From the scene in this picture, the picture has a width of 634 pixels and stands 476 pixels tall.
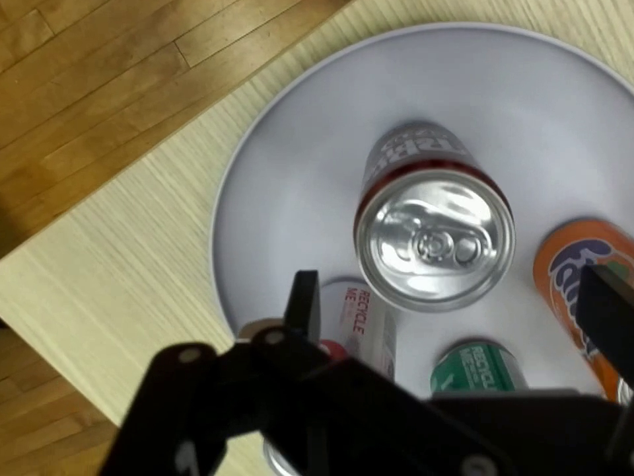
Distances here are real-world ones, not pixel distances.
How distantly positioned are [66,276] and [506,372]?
10.76 inches

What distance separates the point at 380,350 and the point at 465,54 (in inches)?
5.87

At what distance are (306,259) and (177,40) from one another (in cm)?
82.5

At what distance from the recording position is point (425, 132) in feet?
0.703

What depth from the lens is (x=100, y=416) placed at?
4.527ft

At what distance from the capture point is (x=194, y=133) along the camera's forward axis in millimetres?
269

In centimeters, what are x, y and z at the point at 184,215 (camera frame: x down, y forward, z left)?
(-1.3, 29.0, 7.7)

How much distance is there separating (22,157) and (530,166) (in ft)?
3.760

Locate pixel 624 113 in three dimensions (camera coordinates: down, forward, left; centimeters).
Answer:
(-6.1, 22.4, -15.1)

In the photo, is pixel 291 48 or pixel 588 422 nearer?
pixel 588 422

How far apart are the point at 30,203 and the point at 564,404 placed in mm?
1271

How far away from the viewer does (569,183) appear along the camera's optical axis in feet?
0.813

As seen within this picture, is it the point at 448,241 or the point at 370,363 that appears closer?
the point at 448,241

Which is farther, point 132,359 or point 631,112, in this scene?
point 132,359

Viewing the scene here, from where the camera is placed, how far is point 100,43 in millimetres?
982

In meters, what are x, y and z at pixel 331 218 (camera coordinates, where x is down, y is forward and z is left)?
(-0.011, 0.273, -0.008)

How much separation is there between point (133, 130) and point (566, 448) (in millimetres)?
1090

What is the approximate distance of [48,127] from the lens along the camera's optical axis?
1.069 m

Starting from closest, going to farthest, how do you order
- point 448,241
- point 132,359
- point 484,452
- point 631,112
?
1. point 484,452
2. point 448,241
3. point 631,112
4. point 132,359

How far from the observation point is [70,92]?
1.032 m

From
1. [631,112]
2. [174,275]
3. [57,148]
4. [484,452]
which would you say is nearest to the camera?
[484,452]

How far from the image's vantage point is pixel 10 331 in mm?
1296

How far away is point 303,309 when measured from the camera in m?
0.132
